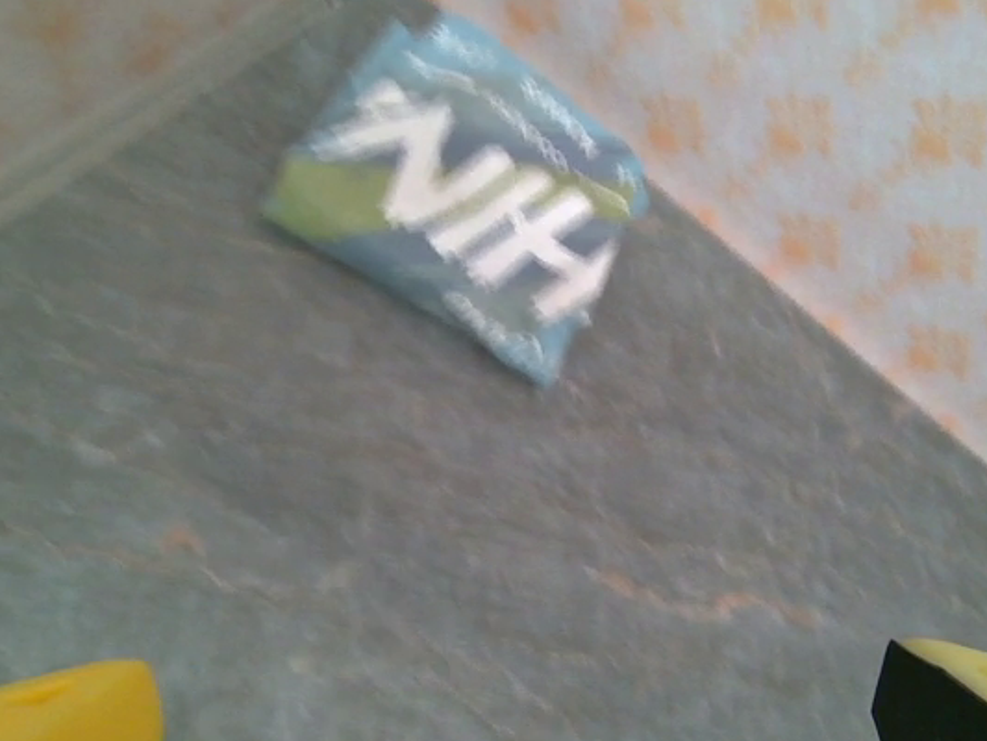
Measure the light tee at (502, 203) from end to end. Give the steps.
Physical size: about 20.2 cm
Edge pixels: (332, 99), (610, 269)
Size in the image = sqrt((610 - 332)^2 + (269 - 99)^2) = 326 px
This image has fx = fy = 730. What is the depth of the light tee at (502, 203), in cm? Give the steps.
Distance from the camera = focal length * physical size / size in the image = 730 * 20.2 / 326 = 45.2 cm
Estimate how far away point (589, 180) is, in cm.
50.2
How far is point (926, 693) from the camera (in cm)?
8.5
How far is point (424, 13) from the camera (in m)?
0.557
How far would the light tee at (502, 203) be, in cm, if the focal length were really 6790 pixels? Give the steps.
Distance from the camera = focal length * physical size / size in the image = 6790 * 20.2 / 326 = 420.7 cm
